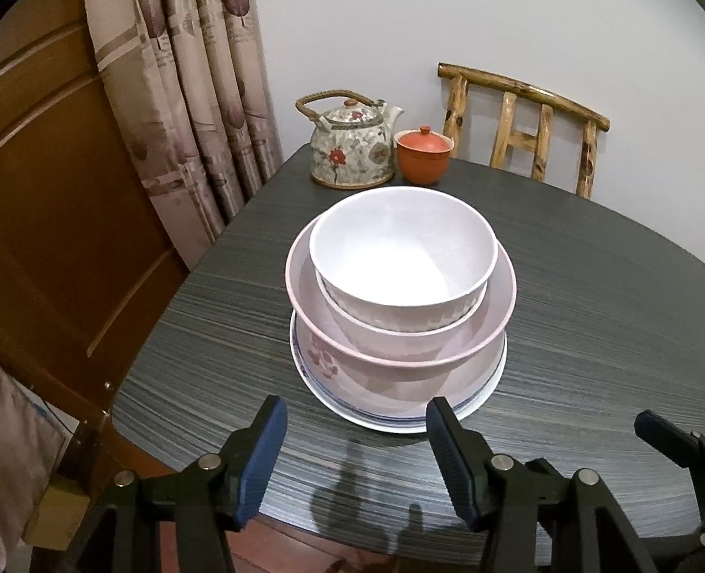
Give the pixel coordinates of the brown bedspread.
Not in the image.

At which pixel can you see a white bowl, and how far away, in centimeters?
(403, 253), 22.8 cm

Which one is more distant from the lens: the dark table seen at (611, 294) or point (316, 145)?
Point (316, 145).

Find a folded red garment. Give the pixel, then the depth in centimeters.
Not in the image.

what's the real distance point (601, 366) to the flowered teapot seen at (351, 143)
[centimeters]
41.2 cm.

Work out how far point (308, 254) is from the camera's viewpoint. [centimeters]
21.1 cm.

